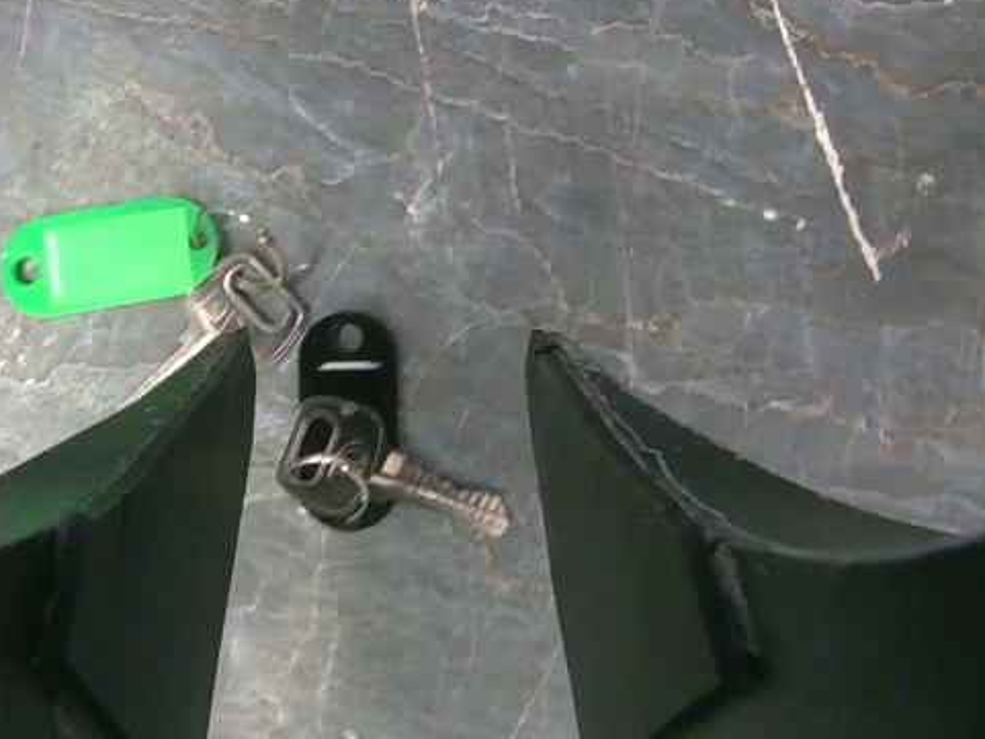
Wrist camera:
1. Measure the green key for me, longest side. Give it in cm.
approximately 5 cm
2. I'd like to know the width of the green key. Give it in cm.
approximately 2 cm
3. How far away does the green key sit from the point where this was shot in cm?
approximately 19 cm
